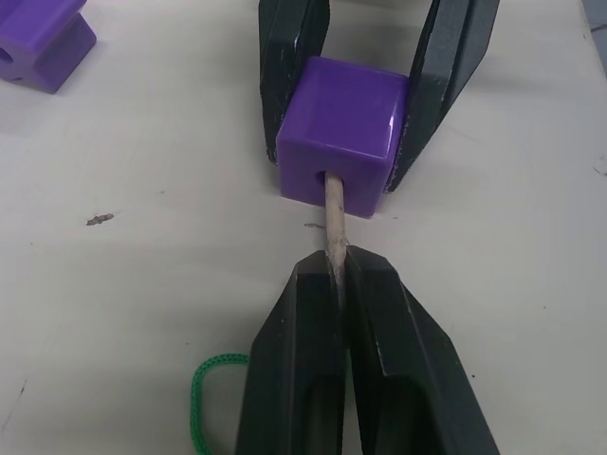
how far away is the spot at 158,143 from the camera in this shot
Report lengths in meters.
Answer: 0.118 m.
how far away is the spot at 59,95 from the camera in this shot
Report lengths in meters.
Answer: 0.125 m.
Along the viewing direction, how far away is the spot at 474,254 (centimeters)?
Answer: 10.5 cm.
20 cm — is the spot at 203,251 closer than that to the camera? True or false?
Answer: True.
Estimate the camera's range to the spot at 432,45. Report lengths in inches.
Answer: 3.6 in.
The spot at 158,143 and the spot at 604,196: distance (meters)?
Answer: 0.142 m.
